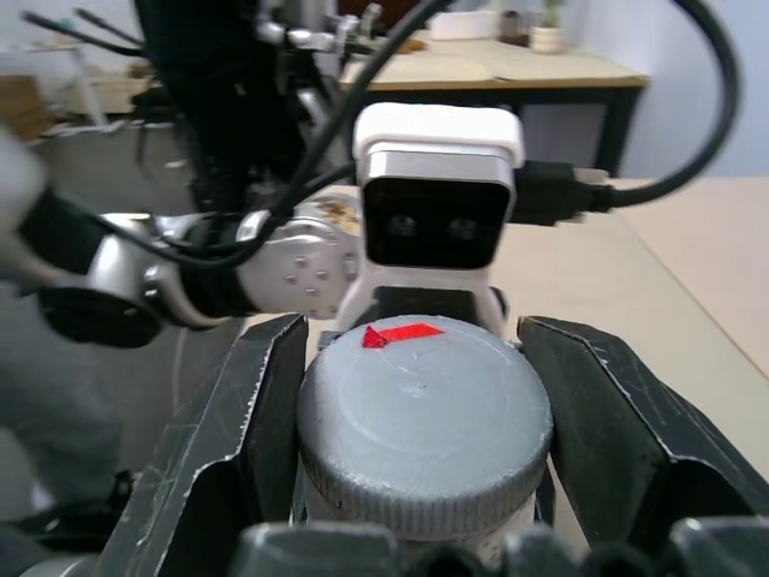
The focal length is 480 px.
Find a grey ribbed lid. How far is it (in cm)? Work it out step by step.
Pixel: (421, 421)
Edges: (301, 393), (543, 461)
Span in pixels = √((543 - 301)² + (461 - 393)²) = 251 px
Physical span ≈ 4.3 cm
Depth = focal length · physical span / span in pixels = 480 · 4.3 / 251 = 8.2 cm
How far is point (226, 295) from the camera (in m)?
0.27
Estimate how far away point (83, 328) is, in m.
0.27
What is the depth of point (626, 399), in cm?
6.5
